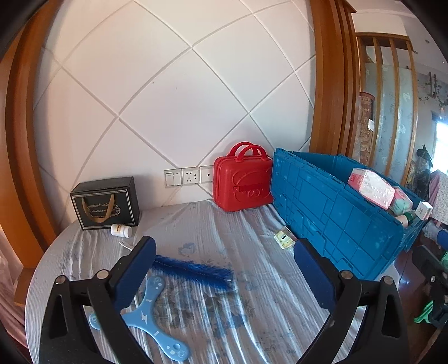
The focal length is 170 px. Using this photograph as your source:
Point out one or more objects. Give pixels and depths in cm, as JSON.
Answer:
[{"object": "red mini suitcase", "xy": [242, 179], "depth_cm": 70.5}, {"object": "blue crate", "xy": [336, 213], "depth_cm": 35.3}, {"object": "small yellow packet", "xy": [284, 238], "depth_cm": 58.3}, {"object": "light blue three-armed boomerang toy", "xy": [145, 316], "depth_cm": 30.1}, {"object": "white pill bottle", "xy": [121, 230], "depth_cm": 54.7}, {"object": "striped cloth", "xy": [213, 224], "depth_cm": 69.2}]

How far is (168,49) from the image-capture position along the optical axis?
50.4 centimetres

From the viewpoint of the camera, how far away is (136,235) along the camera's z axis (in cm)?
58.5

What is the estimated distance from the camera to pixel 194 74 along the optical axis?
1.971 feet

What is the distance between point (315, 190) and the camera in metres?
0.43

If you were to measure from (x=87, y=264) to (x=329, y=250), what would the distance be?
746 millimetres

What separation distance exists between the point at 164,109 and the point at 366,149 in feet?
5.11

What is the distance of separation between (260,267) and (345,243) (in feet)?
0.90

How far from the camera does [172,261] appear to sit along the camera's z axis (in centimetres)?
46.4

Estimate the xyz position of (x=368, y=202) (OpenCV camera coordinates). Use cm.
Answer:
(30.6, 2.7, 26.9)

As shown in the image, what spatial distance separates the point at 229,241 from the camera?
0.60 meters

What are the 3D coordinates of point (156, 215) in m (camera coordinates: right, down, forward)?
(-0.299, 0.113, 0.722)

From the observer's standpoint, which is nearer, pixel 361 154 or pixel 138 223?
pixel 138 223

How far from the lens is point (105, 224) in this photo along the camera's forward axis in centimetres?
58.0

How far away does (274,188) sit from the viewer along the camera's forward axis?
27.06 inches

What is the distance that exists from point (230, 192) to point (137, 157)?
0.42 m

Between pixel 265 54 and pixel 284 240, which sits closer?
pixel 284 240

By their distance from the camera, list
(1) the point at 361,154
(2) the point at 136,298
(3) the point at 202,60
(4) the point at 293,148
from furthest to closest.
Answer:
(1) the point at 361,154 → (4) the point at 293,148 → (3) the point at 202,60 → (2) the point at 136,298
